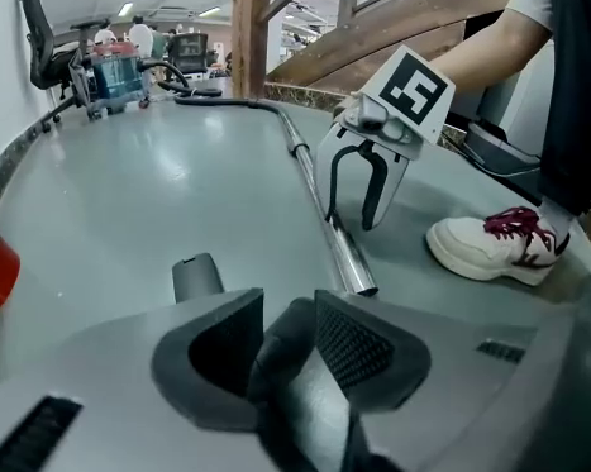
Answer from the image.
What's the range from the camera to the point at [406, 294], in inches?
8.9
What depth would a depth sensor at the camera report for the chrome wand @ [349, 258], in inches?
8.9
